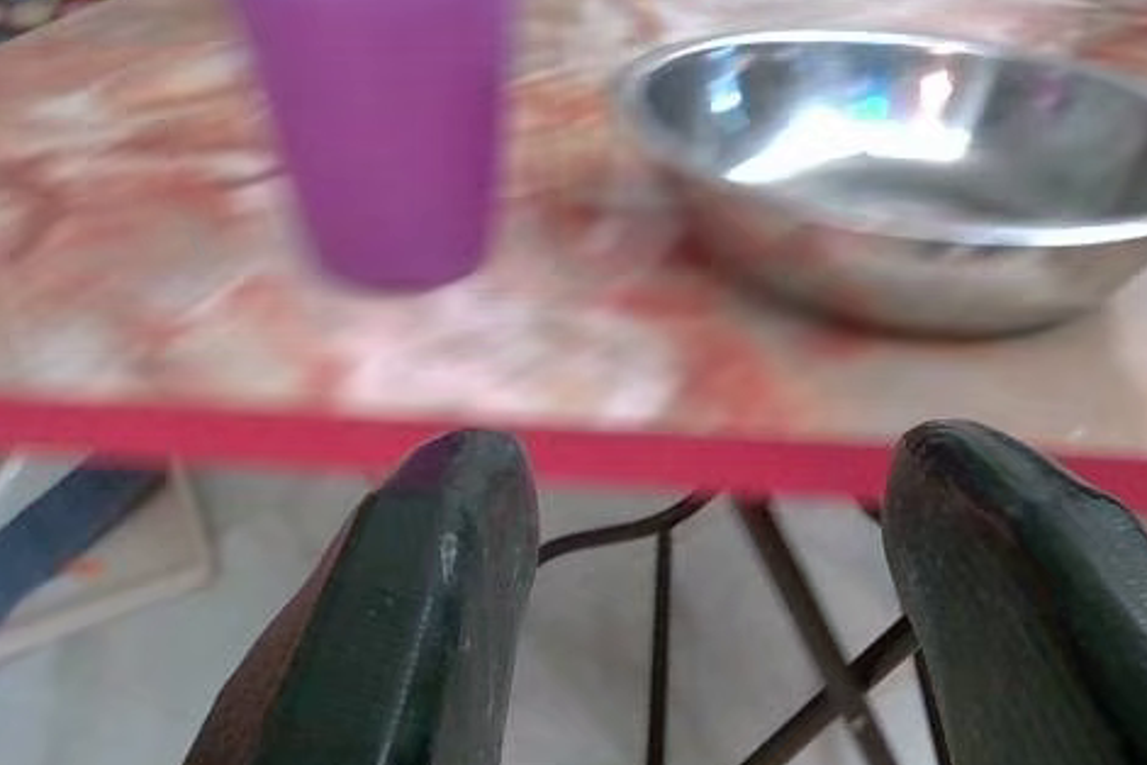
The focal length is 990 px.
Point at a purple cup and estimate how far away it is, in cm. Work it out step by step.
Location: (424, 130)
Edge pixels: (267, 105), (504, 114)
Span in the image = sqrt((504 - 267)**2 + (114 - 105)**2) = 237 px
Real span ~ 5.9 cm
Depth = focal length * real span / span in the image = 990 * 5.9 / 237 = 24.6 cm
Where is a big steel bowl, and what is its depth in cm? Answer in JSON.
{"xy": [907, 183], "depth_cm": 31.8}
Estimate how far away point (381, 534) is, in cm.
7.2
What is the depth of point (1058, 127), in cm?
31.3
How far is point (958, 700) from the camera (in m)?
0.087
